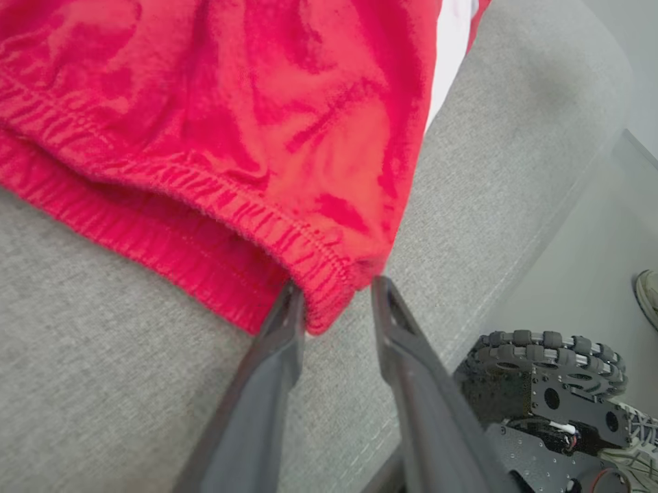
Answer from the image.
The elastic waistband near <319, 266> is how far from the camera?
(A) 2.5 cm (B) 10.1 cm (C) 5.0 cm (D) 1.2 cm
(B)
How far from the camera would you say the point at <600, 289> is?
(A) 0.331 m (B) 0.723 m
(B)
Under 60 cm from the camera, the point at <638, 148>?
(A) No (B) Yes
(A)
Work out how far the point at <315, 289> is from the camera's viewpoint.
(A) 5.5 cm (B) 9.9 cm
(B)
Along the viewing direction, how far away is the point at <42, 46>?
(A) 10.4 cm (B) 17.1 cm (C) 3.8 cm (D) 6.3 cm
(A)
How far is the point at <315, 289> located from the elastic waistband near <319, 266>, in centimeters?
0.7 cm.
